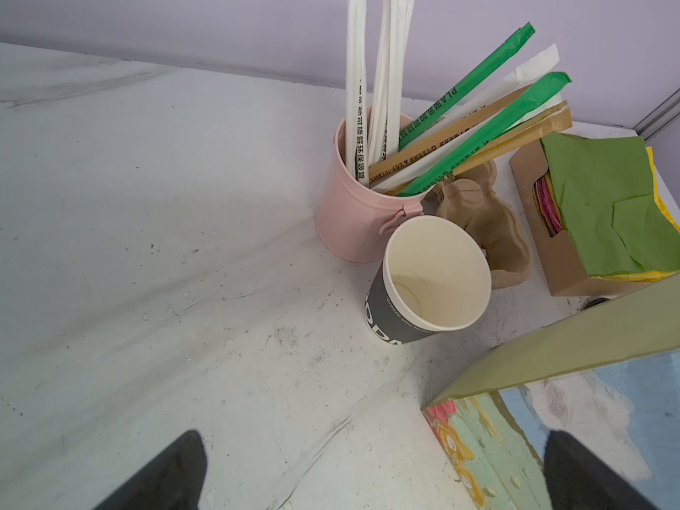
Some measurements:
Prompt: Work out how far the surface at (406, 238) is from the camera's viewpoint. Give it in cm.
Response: 27.5

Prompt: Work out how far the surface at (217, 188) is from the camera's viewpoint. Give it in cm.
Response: 36.7

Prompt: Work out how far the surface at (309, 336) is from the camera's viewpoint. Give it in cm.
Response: 32.2

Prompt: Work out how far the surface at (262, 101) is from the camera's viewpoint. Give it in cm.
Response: 42.8

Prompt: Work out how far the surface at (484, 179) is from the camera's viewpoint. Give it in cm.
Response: 39.5

